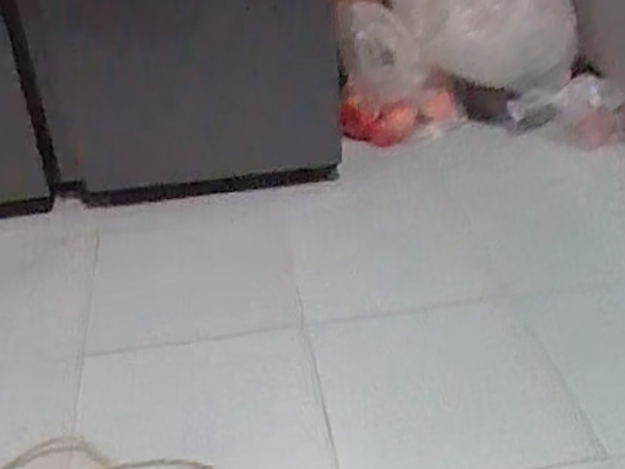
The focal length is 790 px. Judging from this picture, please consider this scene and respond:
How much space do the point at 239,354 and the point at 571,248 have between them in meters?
0.851

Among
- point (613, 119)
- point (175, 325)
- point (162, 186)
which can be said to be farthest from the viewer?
point (613, 119)

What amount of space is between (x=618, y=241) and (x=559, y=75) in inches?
14.99

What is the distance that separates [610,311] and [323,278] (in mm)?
516

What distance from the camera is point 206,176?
4.541 feet

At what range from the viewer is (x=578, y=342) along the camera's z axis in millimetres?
1220

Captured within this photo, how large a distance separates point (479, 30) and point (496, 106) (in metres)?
0.158

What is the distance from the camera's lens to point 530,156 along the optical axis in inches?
62.18

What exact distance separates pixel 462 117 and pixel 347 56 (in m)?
0.273

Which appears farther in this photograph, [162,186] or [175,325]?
[162,186]

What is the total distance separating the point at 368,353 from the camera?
45.66 inches

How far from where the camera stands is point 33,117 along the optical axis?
128.7 cm

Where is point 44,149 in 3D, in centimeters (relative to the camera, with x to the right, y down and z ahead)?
(-45.6, -14.4, 135.9)

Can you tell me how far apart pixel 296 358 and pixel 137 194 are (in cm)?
44.2

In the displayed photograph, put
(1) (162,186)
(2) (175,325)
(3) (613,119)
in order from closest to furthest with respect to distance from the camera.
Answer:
(2) (175,325) < (1) (162,186) < (3) (613,119)

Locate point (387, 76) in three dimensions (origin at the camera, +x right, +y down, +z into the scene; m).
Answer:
(0.149, -0.316, 1.578)

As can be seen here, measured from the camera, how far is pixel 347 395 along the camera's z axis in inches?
46.10

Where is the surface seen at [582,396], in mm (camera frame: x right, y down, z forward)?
(417, 250, 1214)

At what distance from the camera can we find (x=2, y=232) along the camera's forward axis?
1.424 metres

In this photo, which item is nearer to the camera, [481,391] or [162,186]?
[481,391]

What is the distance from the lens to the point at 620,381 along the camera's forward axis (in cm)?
121.9

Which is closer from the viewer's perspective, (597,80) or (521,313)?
(521,313)

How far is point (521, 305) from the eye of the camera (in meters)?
1.190
